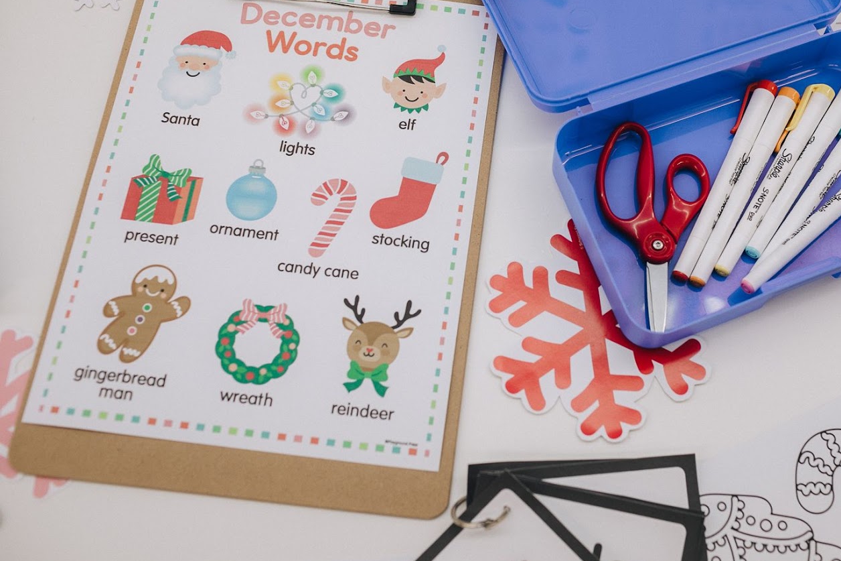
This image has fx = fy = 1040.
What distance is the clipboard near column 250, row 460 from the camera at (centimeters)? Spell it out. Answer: Fifty-six centimetres
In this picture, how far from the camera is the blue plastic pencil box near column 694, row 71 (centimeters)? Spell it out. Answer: Sixty-three centimetres
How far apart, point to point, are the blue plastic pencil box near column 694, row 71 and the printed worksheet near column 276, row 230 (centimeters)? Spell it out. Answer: Twenty-seven centimetres
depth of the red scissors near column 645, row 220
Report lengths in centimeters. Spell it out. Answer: Sixty centimetres
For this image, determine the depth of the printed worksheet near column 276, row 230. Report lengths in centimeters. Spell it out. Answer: Sixty-one centimetres
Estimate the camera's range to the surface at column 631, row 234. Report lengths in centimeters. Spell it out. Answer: Sixty centimetres
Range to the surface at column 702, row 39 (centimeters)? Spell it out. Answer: Sixty-five centimetres
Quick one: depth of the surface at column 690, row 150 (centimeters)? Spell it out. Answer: Sixty-four centimetres
